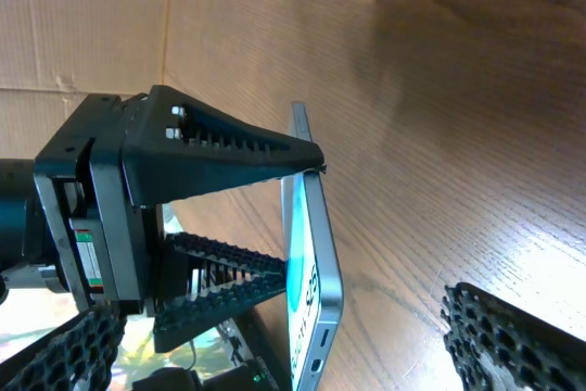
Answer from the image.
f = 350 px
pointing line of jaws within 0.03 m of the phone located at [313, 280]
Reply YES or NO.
YES
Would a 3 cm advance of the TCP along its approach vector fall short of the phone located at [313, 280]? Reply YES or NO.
NO
